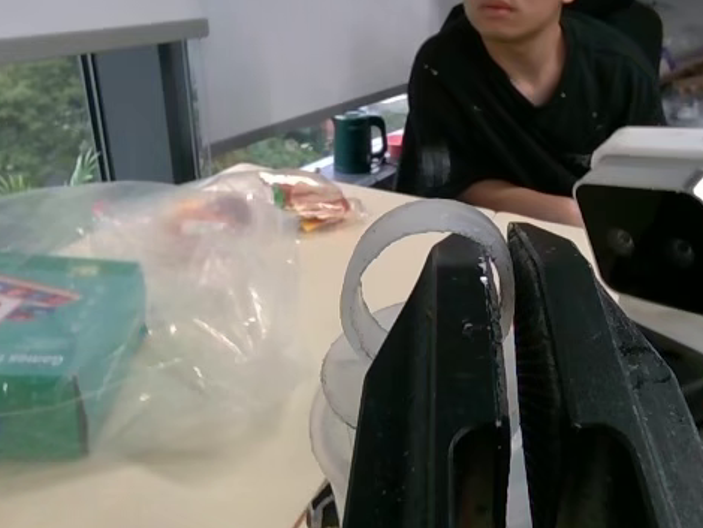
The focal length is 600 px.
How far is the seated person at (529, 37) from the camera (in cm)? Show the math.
Real size ≈ 33.3 cm
Edges: (446, 21), (649, 62)
Size in the image = sqrt((649 - 446)^2 + (62 - 21)^2) = 207 px
Distance = focal length * real size / size in the image = 600 * 33.3 / 207 = 96.5 cm
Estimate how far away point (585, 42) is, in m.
0.934
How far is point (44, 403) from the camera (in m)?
0.323
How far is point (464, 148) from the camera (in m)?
0.956
